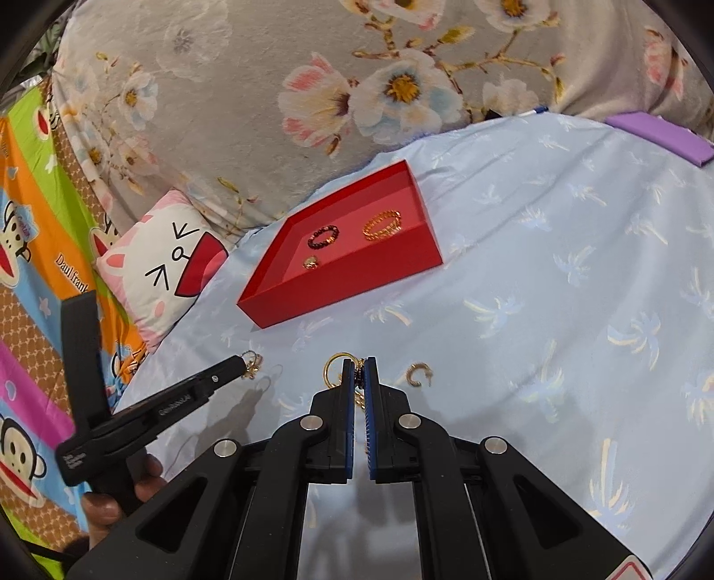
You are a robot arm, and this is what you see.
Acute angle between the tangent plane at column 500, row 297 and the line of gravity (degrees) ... 90 degrees
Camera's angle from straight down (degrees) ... 58 degrees
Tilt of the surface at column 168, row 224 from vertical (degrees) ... 37 degrees
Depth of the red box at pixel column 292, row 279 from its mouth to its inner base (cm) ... 4.6 centimetres
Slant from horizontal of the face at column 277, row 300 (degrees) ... 89 degrees
